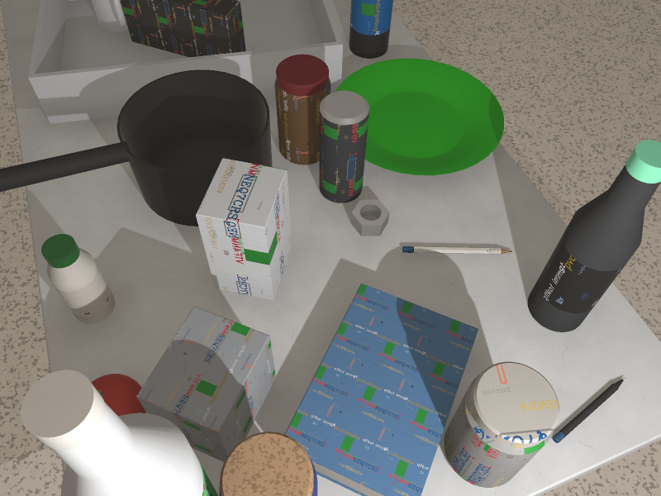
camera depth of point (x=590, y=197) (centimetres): 160.9
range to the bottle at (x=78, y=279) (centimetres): 55.1
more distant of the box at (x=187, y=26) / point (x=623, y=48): point (x=623, y=48)
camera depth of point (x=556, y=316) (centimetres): 59.3
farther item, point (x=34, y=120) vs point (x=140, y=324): point (x=34, y=120)
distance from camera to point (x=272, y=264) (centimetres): 58.7
